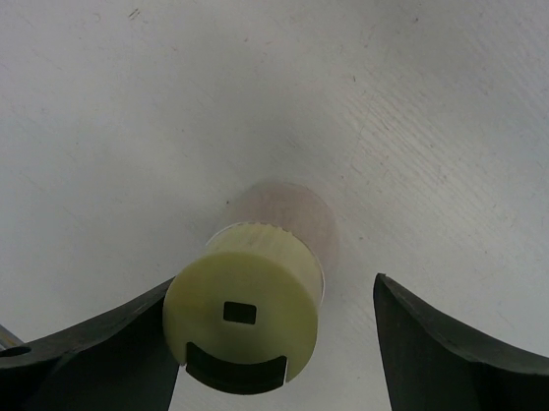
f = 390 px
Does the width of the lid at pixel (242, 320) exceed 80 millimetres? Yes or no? No.
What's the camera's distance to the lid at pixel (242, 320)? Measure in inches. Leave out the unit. 4.4
